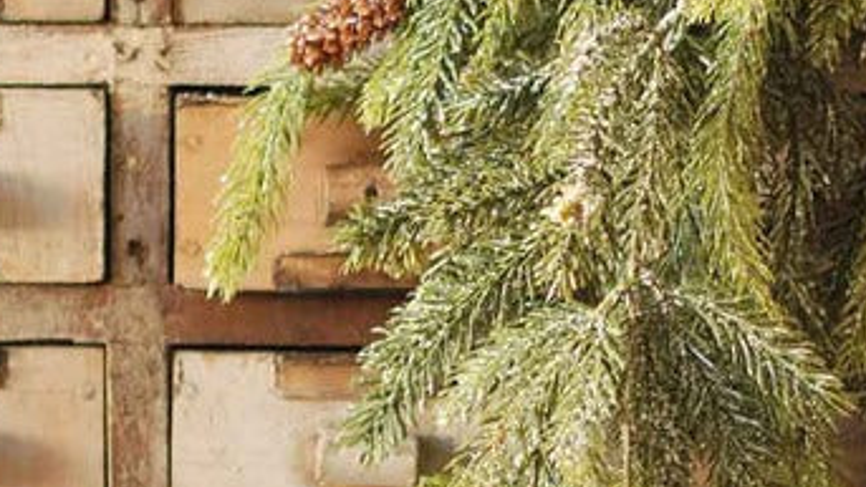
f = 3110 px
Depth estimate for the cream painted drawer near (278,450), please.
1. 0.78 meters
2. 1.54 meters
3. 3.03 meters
2
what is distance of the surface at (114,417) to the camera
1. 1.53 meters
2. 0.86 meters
1
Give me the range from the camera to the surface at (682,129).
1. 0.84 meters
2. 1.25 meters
2
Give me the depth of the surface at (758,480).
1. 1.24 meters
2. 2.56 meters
1
